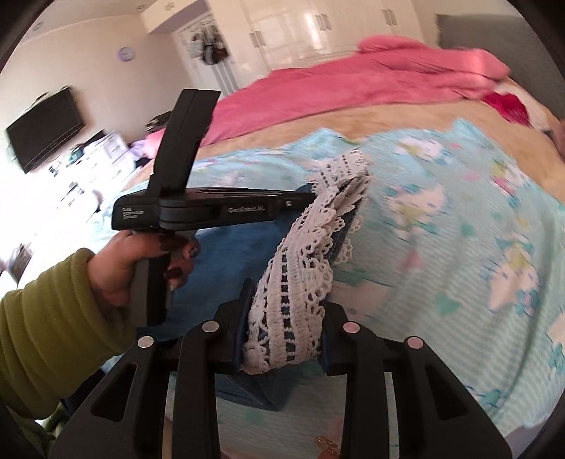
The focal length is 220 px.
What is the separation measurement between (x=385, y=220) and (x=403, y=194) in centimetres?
6.2

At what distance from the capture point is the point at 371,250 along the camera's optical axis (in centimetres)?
21.9

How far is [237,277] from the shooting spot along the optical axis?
9.47 inches

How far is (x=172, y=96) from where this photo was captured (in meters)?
2.313

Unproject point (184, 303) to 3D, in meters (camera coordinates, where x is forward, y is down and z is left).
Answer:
(0.237, 0.087, 0.117)

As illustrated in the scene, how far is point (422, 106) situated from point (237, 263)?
747mm

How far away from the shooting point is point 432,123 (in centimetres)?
41.3

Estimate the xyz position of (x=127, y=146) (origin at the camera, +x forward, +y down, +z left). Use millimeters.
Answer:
(1519, -794, 1415)

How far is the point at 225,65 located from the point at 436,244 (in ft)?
11.577

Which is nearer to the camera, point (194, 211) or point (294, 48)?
point (194, 211)

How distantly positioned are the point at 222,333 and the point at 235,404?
0.437ft

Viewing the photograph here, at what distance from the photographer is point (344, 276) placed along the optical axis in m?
0.206

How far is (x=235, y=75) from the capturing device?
8.478ft

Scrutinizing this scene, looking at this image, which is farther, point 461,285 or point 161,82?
point 161,82

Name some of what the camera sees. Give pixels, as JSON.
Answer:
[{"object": "wall television", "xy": [46, 127]}, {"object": "bunched lace hem", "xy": [303, 261]}]

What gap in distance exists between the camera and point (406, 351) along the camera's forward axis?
61 mm

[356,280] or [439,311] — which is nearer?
[439,311]

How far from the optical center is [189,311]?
0.740 ft
